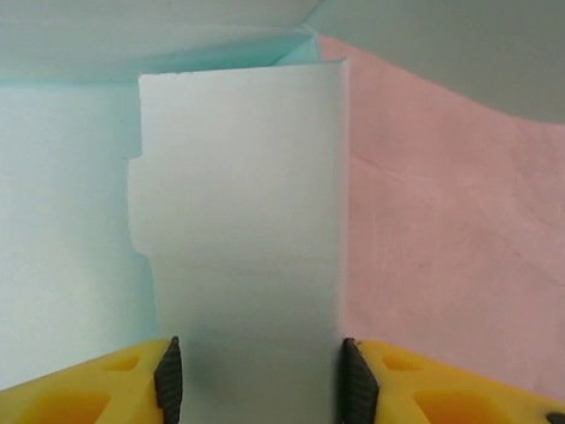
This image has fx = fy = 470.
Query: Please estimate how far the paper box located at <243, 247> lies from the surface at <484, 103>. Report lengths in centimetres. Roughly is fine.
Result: 9
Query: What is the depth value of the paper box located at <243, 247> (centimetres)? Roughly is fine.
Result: 10
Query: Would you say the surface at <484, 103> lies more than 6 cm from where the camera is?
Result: yes
